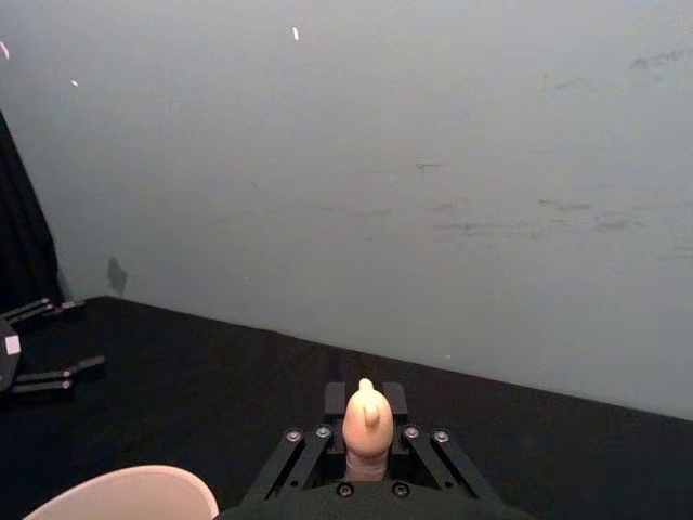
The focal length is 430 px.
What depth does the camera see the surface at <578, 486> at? Depth: 31.0 centimetres.
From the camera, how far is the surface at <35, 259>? Roughly 84.4 centimetres.
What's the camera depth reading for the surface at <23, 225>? The surface at <23, 225> sits about 82.1 centimetres away.
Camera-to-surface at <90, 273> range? I'd estimate 83.0 centimetres.
